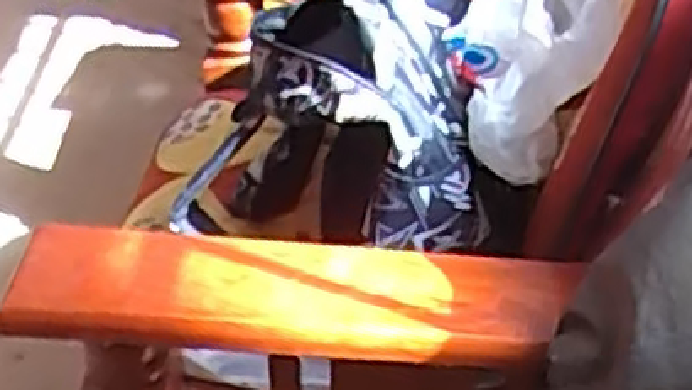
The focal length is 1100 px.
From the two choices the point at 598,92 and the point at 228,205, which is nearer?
the point at 598,92

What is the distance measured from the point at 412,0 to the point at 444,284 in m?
0.387

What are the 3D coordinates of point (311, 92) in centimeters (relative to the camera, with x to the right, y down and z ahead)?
(-3.4, -10.4, 112.5)

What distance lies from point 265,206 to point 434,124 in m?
0.294

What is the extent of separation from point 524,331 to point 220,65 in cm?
74.7

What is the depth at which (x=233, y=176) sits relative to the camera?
1.413 metres

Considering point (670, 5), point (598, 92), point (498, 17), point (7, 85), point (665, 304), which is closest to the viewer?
point (665, 304)

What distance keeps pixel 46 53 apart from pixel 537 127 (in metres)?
1.391

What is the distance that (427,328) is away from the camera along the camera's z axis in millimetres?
992

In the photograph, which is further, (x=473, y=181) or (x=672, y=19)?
(x=473, y=181)

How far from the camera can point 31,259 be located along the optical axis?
1.065 metres

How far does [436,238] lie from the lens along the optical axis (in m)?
1.133

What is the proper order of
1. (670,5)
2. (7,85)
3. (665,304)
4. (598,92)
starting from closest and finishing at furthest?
(665,304), (670,5), (598,92), (7,85)

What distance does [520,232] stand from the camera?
119.0cm

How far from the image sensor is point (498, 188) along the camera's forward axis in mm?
1170

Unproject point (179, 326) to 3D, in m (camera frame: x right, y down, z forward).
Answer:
(-0.148, 0.118, 1.010)

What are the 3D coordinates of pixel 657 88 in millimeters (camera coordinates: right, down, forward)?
(306, -105, 1054)

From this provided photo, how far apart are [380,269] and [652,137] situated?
30.0 centimetres

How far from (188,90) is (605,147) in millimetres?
1293

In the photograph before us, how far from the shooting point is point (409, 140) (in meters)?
1.066

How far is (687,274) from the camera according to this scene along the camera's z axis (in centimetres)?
82.5

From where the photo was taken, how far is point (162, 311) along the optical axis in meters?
1.010
